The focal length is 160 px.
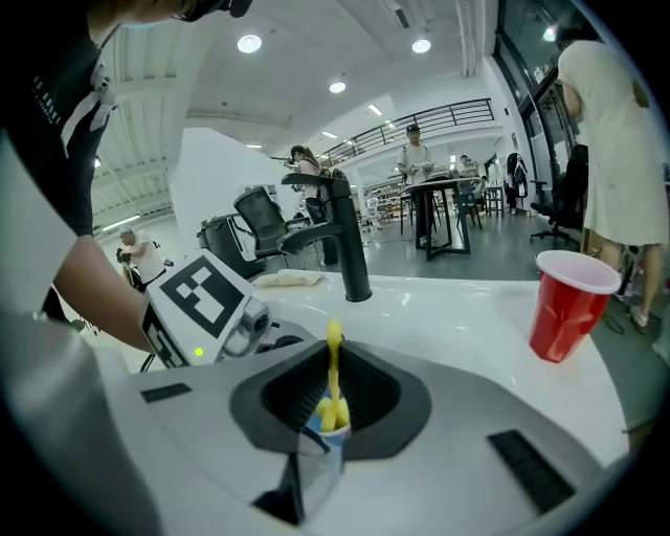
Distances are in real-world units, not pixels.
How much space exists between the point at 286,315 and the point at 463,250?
1842 mm

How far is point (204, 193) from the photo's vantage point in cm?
247.8

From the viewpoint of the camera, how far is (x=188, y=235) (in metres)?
2.145

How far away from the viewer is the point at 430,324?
0.159 m

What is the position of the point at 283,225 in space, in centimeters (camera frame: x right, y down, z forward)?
(-44.3, -32.6, 129.5)

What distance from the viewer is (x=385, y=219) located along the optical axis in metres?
4.670

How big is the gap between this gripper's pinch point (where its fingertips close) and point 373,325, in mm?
104

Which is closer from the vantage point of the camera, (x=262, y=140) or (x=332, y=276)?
(x=332, y=276)

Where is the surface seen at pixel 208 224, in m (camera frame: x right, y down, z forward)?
(-1.936, -0.603, 2.017)

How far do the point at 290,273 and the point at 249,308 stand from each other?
28.2cm

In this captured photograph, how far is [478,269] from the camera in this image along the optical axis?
1.094 meters

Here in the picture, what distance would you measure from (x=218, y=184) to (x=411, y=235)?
13.345 feet

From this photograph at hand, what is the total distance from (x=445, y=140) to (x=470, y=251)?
4756 millimetres

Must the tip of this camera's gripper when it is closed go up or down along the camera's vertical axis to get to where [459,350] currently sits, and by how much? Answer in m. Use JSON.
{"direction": "down", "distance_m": 0.029}

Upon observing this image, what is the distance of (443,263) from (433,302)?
1518mm

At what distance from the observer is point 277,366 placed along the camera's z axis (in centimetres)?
6.6

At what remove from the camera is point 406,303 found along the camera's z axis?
20.4cm

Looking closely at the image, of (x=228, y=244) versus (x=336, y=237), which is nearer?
(x=336, y=237)

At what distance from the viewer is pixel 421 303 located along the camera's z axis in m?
0.194

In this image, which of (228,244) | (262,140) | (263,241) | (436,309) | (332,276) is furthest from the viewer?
(262,140)

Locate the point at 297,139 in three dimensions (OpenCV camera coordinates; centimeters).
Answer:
(-161.3, -537.8, 573.9)

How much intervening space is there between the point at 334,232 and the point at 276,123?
7.810 metres

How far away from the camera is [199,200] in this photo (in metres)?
2.373

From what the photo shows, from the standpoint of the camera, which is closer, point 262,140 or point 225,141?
point 225,141

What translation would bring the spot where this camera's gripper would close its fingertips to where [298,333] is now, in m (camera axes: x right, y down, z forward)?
(-0.037, 0.031, 0.072)

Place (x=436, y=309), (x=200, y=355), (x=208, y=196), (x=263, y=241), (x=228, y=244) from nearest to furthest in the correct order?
(x=200, y=355) < (x=436, y=309) < (x=263, y=241) < (x=228, y=244) < (x=208, y=196)

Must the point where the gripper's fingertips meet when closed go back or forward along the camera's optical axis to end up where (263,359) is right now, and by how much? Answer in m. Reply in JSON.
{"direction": "back", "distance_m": 0.037}
